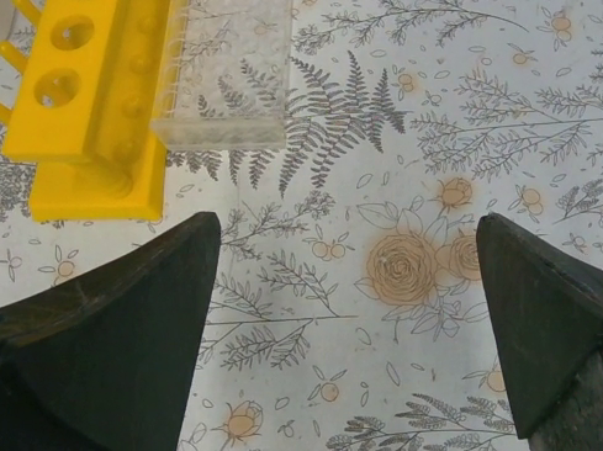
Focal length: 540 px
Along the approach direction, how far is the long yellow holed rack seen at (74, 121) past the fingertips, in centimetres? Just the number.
9.0
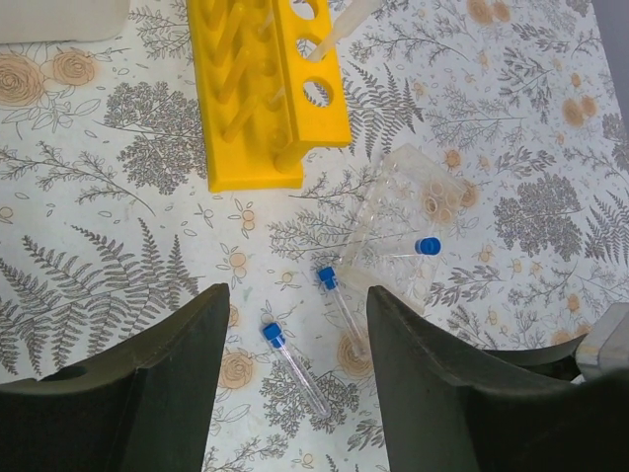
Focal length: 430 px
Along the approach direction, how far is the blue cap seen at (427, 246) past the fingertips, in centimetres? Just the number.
11.1
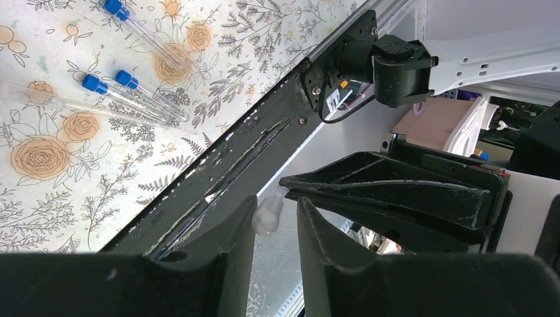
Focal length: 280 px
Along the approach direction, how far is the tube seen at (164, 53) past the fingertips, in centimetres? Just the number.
18.3
